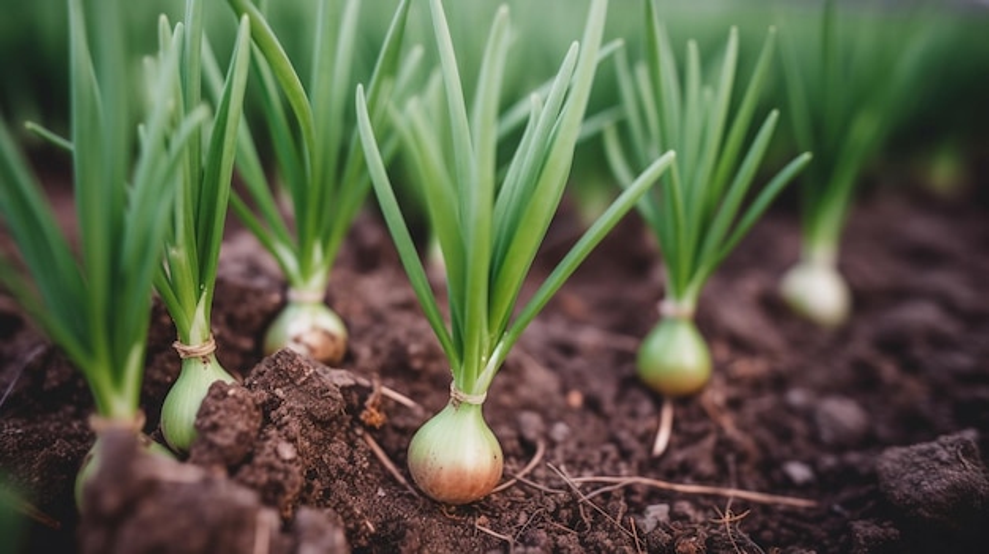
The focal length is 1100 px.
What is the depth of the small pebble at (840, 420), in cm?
57.9
